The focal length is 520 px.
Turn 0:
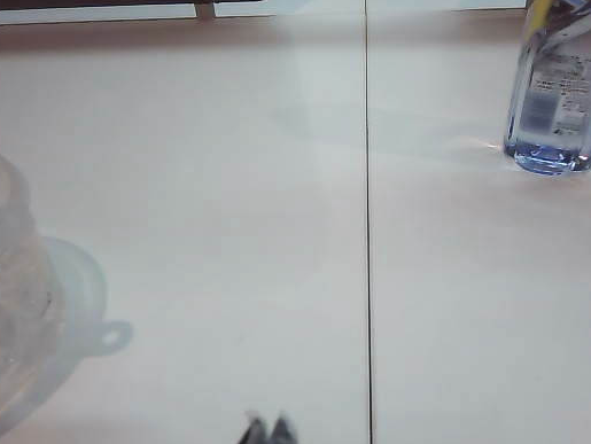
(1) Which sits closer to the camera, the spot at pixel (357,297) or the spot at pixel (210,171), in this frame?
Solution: Of the two, the spot at pixel (357,297) and the spot at pixel (210,171), the one nearest the camera is the spot at pixel (357,297).
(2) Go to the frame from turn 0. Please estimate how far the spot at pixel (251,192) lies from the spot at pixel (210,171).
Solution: The distance of the spot at pixel (251,192) from the spot at pixel (210,171) is about 4.3 centimetres.
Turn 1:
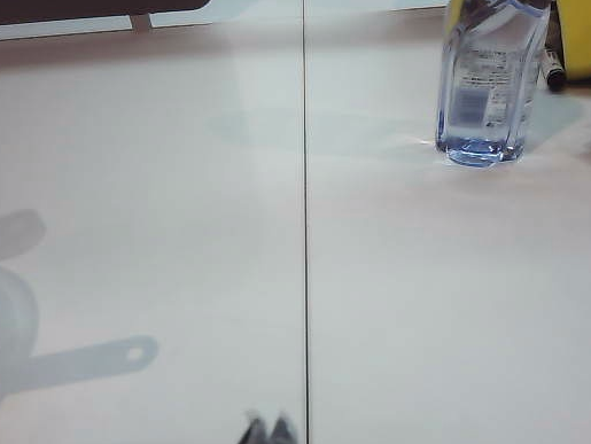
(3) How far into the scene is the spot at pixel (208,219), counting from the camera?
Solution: The spot at pixel (208,219) appears at a camera distance of 33.8 centimetres.
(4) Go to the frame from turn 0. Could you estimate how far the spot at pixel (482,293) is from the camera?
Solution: From where the picture was taken, the spot at pixel (482,293) is about 26.7 centimetres away.
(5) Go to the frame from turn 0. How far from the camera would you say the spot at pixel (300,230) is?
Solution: The picture puts the spot at pixel (300,230) at a depth of 32.0 centimetres.
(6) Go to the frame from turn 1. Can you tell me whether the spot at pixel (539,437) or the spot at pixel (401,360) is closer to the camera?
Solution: Of the spot at pixel (539,437) and the spot at pixel (401,360), nearest the camera position is the spot at pixel (539,437).
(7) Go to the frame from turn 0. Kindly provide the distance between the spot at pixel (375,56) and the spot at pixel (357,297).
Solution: Straight-line distance, the spot at pixel (375,56) to the spot at pixel (357,297): 33.7 centimetres.
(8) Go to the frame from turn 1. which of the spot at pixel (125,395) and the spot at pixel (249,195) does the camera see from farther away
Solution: As for the spot at pixel (125,395) and the spot at pixel (249,195), the farther away is the spot at pixel (249,195).
